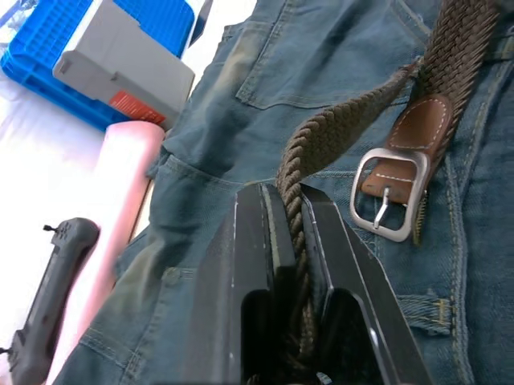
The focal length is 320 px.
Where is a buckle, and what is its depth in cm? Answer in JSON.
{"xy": [420, 160], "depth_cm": 15.0}
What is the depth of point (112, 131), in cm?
54.1
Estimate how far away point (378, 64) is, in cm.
22.4
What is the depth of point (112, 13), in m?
0.46
